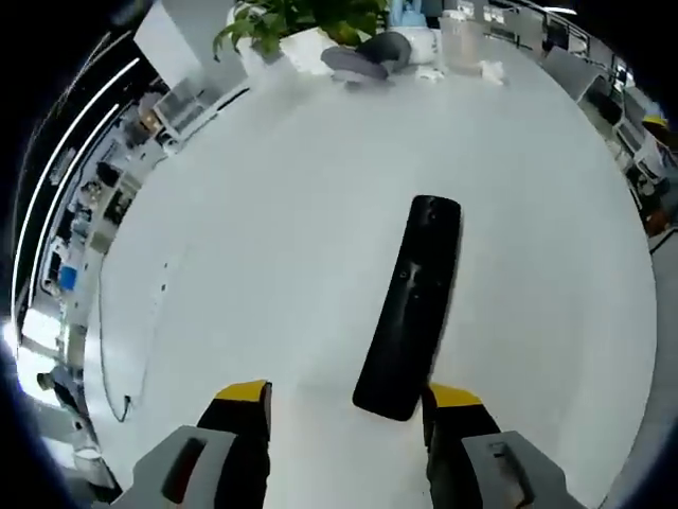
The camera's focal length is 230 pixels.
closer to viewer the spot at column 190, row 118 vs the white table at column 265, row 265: The white table at column 265, row 265.
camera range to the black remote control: 129 millimetres.
